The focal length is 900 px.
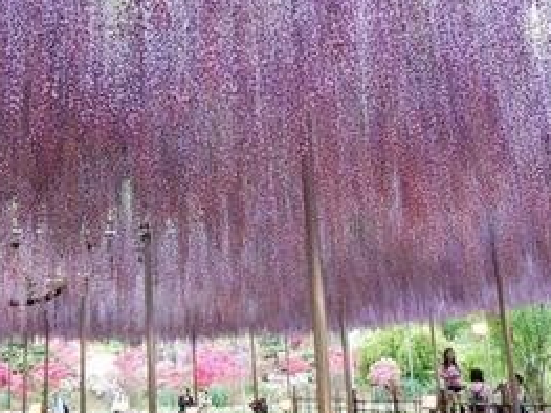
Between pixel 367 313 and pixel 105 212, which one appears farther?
pixel 367 313

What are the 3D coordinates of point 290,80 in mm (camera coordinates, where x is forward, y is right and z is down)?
(5876, 95, -822)

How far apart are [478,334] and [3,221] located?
59.1 ft

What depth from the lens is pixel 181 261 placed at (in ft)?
38.7

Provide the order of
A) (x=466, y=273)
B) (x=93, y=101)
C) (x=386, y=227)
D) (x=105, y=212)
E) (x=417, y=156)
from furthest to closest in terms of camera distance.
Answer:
(x=466, y=273), (x=386, y=227), (x=105, y=212), (x=417, y=156), (x=93, y=101)

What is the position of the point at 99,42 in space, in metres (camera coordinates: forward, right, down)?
(5.78, -1.16, -1.07)

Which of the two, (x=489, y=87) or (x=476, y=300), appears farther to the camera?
(x=476, y=300)

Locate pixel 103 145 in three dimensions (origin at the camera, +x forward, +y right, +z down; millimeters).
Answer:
(6934, -1342, -472)

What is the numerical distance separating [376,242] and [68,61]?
7.34 m

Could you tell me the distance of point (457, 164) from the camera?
308 inches

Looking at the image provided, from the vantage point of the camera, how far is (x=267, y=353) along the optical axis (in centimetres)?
3295

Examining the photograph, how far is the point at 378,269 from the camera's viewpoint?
14427mm

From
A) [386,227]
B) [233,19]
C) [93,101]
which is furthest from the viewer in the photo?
[386,227]

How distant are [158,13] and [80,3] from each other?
1.87 feet

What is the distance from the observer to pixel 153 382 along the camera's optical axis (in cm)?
768

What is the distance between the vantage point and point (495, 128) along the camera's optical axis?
7423mm

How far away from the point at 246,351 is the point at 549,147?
2346cm

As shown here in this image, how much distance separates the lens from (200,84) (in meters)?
6.25

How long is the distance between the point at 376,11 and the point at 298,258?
20.6 feet

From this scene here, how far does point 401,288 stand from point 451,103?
9659 mm

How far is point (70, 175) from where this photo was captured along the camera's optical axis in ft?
24.7

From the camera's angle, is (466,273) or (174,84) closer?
(174,84)

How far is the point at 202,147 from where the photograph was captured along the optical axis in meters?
7.60
